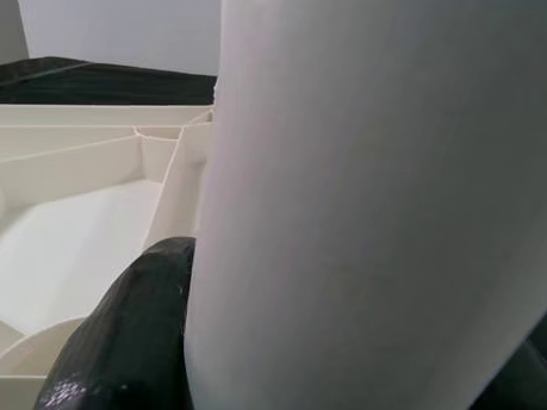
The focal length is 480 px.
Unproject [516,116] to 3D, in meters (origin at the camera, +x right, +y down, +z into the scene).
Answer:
(0.023, -0.008, 0.047)

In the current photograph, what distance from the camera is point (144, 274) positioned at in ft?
0.223

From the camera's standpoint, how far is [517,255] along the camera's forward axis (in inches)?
2.17

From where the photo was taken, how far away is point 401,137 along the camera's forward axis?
0.048 metres

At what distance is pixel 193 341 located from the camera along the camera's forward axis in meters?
0.058

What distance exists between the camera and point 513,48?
0.149 feet

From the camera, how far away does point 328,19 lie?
47 millimetres

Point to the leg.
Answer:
(387,196)

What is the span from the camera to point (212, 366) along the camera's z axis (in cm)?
5.6

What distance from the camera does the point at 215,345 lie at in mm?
55

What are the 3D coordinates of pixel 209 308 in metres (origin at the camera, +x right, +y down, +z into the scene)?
(-0.007, 0.012, 0.055)
